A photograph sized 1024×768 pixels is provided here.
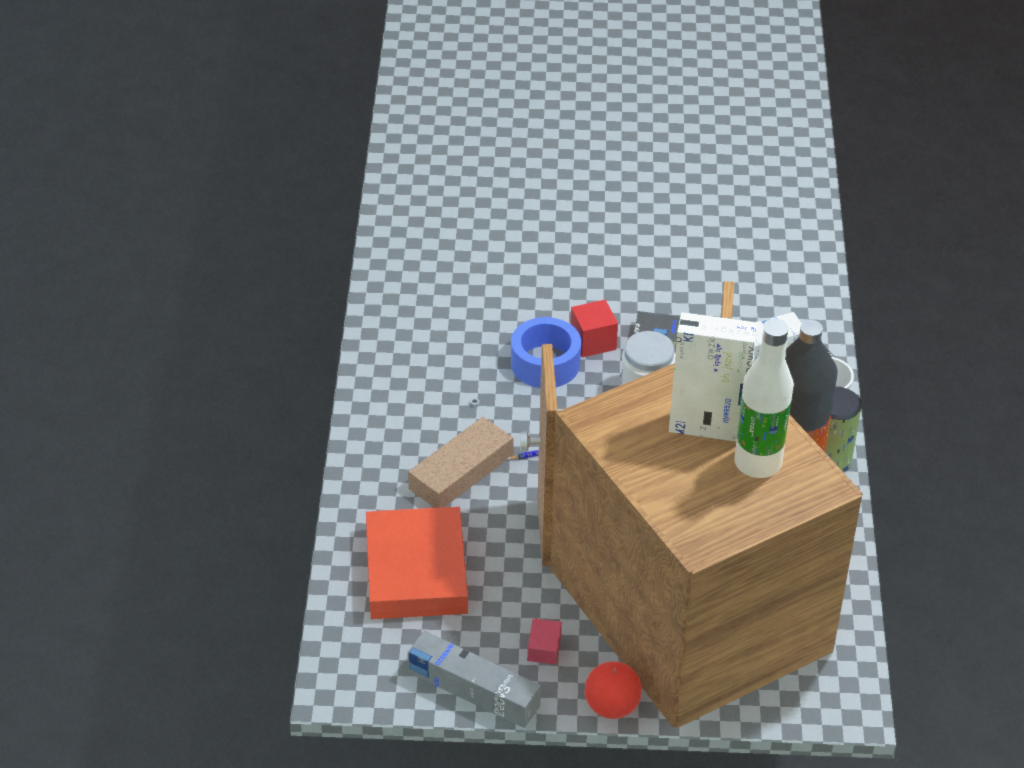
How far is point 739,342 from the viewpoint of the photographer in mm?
2643

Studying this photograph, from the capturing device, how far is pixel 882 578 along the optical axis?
3895 mm

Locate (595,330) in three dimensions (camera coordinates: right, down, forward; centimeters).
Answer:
(12.6, -8.1, 328.3)

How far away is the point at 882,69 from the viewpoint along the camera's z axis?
4956mm

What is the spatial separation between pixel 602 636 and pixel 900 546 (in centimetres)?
116.9

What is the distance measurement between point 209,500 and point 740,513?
1574 mm

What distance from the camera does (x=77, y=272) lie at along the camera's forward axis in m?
4.45

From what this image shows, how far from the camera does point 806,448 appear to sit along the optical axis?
2.76 m

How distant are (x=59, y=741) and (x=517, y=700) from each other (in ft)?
3.73

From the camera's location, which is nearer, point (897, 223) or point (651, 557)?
point (651, 557)

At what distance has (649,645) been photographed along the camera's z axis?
2.80m

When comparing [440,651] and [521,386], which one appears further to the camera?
[521,386]

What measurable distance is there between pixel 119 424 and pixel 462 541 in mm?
1337

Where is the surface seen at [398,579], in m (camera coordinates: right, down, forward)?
(-0.154, 0.265, 2.953)

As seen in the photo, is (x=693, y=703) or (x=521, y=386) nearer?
(x=693, y=703)

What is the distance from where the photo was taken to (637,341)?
3192 mm

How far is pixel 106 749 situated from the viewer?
3.62 metres
